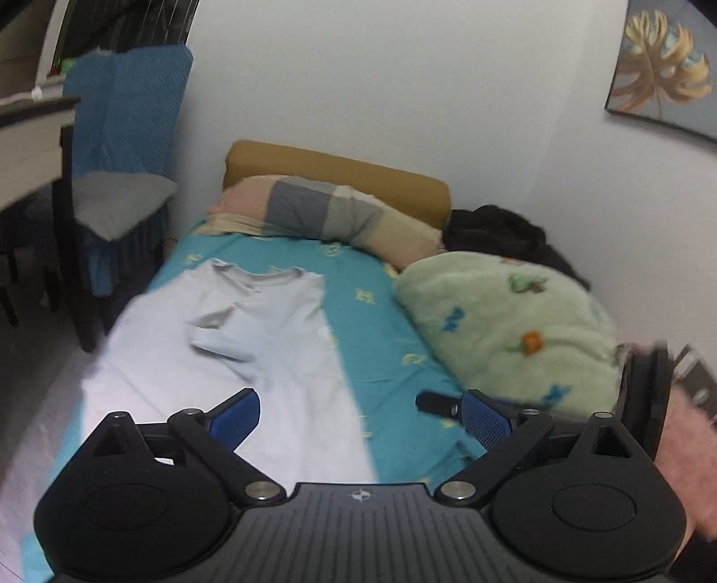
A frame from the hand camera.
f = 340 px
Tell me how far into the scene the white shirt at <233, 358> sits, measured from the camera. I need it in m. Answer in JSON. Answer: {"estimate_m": 0.461}
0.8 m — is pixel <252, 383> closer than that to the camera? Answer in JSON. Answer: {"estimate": true}
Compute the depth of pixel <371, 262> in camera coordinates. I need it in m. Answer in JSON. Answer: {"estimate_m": 0.880}
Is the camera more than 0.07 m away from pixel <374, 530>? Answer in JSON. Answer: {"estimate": false}
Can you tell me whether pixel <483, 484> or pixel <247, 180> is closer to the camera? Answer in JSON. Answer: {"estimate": "pixel <483, 484>"}
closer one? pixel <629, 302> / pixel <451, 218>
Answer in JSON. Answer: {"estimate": "pixel <629, 302>"}
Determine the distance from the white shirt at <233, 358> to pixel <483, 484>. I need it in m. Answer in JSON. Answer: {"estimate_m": 0.455}
